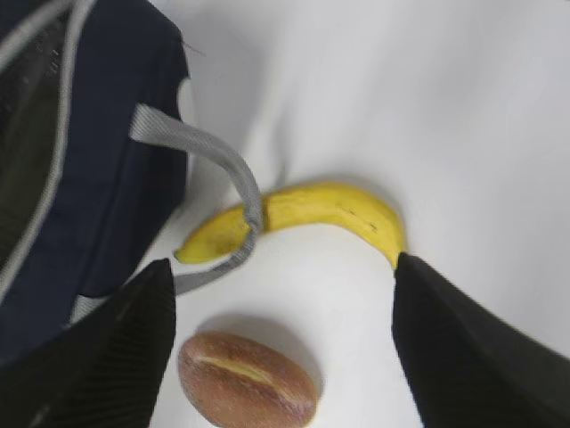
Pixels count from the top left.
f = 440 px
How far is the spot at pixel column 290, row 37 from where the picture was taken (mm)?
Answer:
around 396 mm
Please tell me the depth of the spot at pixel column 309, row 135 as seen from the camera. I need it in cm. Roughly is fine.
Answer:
around 38 cm
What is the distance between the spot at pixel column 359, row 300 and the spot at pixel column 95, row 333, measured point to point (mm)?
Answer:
around 301 mm
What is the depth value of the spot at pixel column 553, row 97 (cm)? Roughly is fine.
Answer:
around 33 cm
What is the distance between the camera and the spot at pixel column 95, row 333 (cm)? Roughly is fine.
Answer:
around 8 cm
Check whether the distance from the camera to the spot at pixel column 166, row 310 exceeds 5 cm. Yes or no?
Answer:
yes
